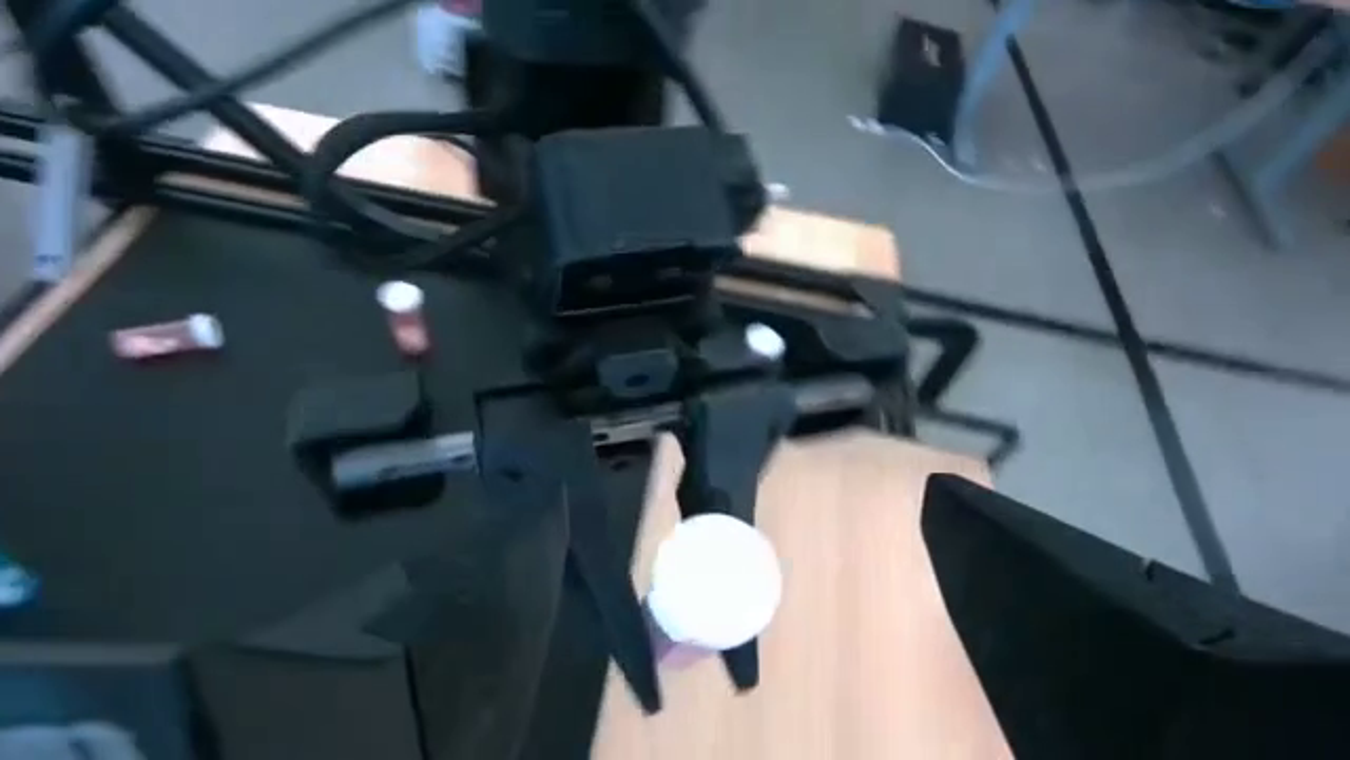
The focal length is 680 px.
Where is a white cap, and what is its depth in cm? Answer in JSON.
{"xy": [714, 594], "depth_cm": 13.8}
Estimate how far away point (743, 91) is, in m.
2.609
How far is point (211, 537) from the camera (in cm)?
46.2
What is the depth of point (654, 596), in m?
0.138
